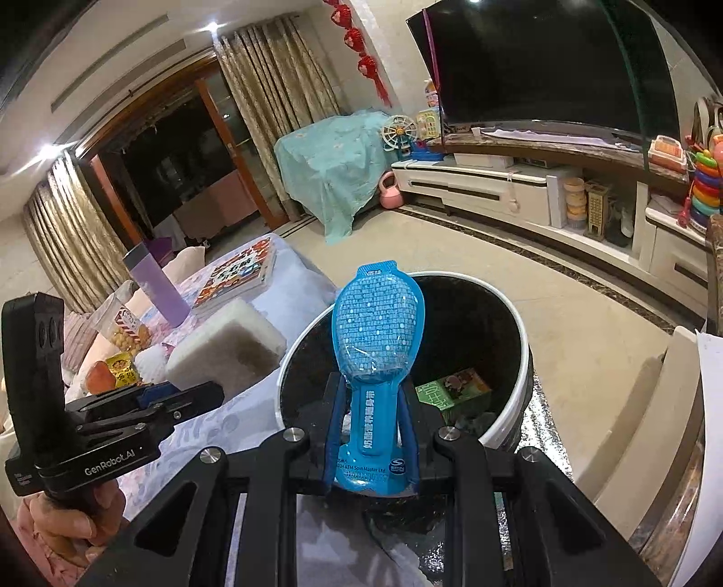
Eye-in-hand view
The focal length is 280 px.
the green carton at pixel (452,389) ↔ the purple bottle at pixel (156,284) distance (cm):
56.2
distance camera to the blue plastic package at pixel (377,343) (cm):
11.6
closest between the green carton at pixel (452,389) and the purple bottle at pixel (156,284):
green carton
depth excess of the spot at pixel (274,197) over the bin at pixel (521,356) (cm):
243.1
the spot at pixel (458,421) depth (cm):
26.1
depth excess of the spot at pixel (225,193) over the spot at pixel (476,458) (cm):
312.5
